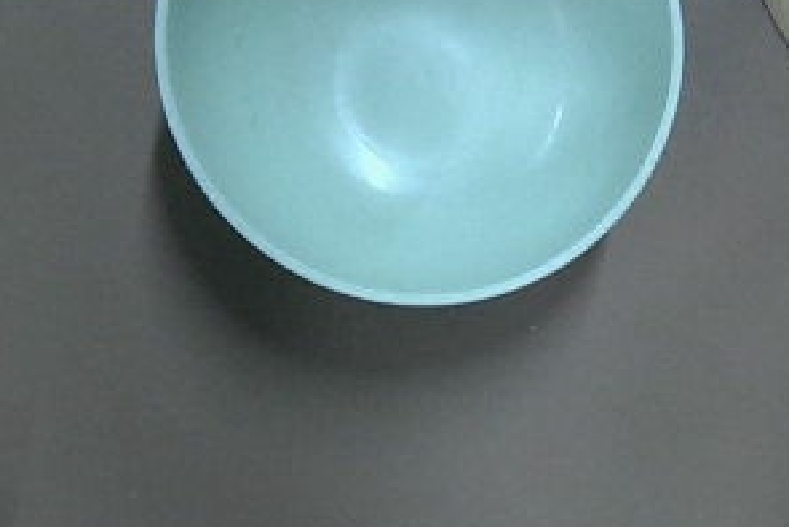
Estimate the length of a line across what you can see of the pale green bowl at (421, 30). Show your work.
True size ≈ 13.3 cm
Edge pixels: (156, 44), (680, 44)
Size in pixels = 680 − 156 = 524 px
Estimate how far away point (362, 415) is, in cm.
36.8
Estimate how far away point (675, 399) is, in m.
0.377
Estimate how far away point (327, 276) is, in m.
0.312
